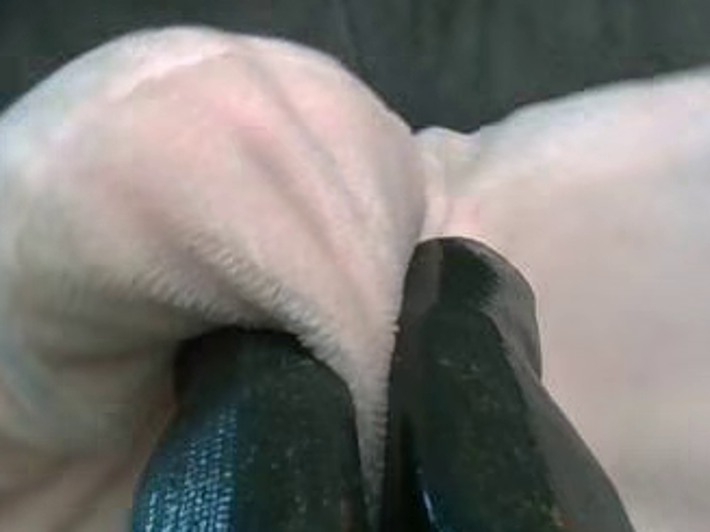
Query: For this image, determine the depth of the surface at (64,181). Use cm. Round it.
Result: Approx. 7 cm.
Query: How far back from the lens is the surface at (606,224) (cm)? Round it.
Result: Approx. 12 cm.
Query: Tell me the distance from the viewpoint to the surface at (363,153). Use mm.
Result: Approx. 81 mm.
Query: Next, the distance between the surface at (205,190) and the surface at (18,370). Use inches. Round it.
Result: Approx. 1 in.
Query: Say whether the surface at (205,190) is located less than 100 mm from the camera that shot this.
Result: Yes.
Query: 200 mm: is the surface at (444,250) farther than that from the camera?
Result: No.
